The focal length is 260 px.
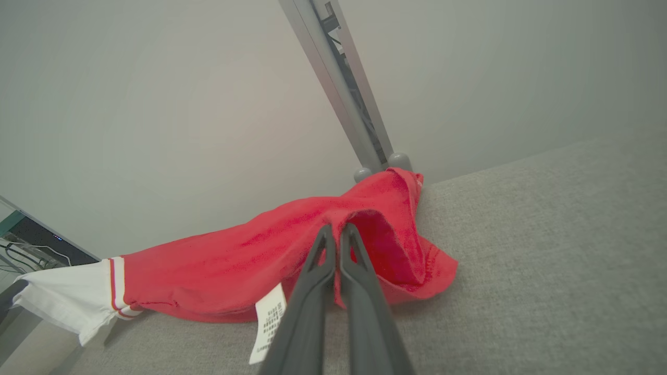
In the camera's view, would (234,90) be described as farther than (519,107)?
Yes

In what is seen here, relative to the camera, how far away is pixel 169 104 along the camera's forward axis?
0.478m

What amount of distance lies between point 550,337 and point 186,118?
0.586 m

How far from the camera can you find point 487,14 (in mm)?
319

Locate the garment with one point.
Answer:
(235, 261)

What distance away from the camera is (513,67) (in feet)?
1.160

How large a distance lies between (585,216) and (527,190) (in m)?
0.043

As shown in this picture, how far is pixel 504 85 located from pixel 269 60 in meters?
0.356

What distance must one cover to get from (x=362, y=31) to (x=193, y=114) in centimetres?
33.7

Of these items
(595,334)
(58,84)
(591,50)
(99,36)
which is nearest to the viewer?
(595,334)

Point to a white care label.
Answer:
[268, 318]

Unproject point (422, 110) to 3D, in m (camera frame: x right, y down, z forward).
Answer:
(0.148, -0.161, 0.422)

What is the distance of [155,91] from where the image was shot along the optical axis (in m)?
0.464

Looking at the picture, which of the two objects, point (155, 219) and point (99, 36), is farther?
point (155, 219)

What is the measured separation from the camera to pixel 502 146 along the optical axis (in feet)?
1.433

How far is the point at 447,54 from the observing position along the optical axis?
360mm

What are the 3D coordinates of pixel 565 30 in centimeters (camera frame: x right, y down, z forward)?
(30.1, -22.9, 31.3)

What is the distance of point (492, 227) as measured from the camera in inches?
7.04

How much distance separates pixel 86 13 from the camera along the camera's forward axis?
0.384 m

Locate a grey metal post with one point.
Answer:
(338, 89)
